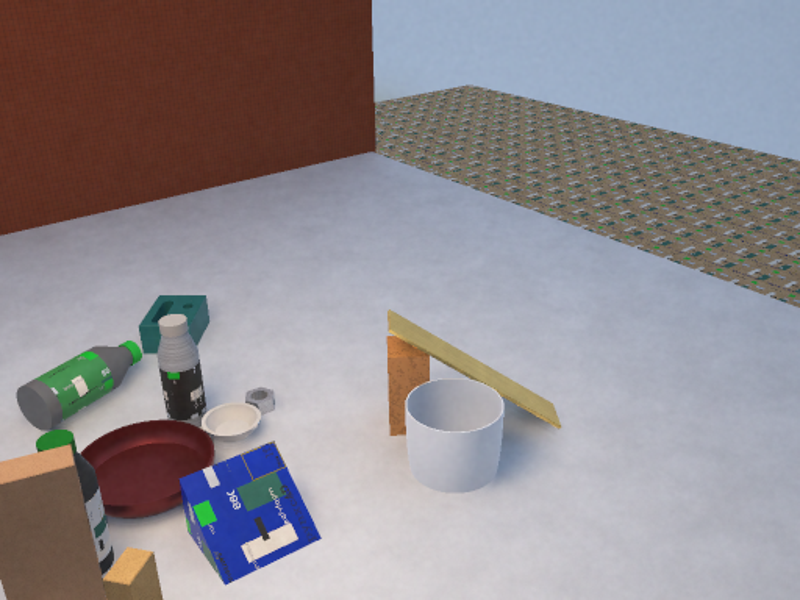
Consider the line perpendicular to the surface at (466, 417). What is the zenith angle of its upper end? 87 deg.
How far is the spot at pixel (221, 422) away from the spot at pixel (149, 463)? 9.8 centimeters.
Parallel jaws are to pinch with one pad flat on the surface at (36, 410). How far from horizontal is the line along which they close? 0 deg.
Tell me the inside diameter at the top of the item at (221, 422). 5.7 centimeters.
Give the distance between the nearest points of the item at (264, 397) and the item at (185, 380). 4.4 centimeters.
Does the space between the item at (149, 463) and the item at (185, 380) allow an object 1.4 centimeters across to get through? Yep.
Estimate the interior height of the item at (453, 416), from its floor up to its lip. 6.9 centimeters.
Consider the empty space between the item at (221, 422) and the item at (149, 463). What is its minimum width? 1.1 centimeters.
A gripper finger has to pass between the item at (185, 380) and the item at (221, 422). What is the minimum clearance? 0.6 centimeters.
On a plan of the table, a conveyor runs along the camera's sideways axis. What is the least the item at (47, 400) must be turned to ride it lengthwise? 60 deg.
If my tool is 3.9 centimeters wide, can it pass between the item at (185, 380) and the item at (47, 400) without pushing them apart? Yep.
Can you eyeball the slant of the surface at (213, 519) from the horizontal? 37 deg.
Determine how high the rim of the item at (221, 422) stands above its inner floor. 1.5 centimeters.
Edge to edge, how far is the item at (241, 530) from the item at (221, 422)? 9.2 centimeters.
